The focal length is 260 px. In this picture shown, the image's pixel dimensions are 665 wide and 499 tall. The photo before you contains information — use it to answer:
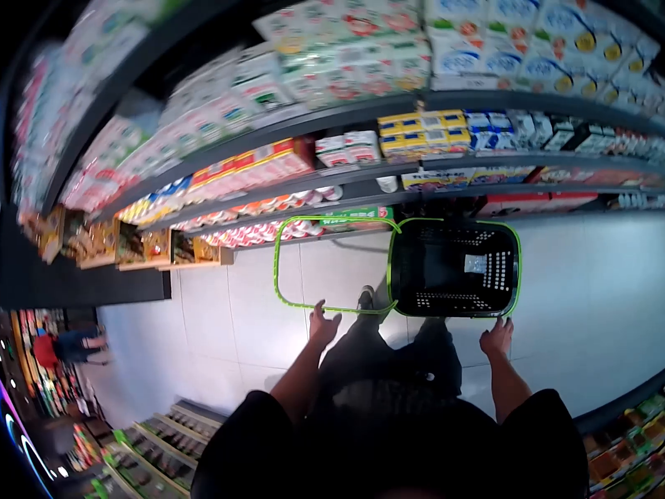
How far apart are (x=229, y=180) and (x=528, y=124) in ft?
2.45

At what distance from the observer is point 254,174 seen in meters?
0.63

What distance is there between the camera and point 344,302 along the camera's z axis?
53.62 inches

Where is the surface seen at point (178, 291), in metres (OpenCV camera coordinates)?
(-1.227, 0.321, 1.738)

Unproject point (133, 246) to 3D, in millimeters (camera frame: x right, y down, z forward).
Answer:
(-1076, -23, 1061)

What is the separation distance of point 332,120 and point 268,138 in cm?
13.1

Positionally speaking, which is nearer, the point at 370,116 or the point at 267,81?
the point at 267,81

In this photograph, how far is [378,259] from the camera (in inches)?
52.31

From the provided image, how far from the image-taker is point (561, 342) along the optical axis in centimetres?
93.0

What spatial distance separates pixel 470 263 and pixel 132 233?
165.9 centimetres

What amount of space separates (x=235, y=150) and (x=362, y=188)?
0.56 metres

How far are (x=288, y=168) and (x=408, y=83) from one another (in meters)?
0.39

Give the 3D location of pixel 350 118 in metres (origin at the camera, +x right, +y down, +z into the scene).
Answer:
(0.028, -0.235, 0.416)

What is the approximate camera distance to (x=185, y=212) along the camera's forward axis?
85.2 centimetres

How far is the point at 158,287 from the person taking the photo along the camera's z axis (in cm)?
169.5

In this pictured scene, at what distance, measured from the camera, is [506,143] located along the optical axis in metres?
0.46

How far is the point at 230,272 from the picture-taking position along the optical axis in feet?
5.37

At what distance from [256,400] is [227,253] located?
135.4cm

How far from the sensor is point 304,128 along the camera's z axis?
0.44 m
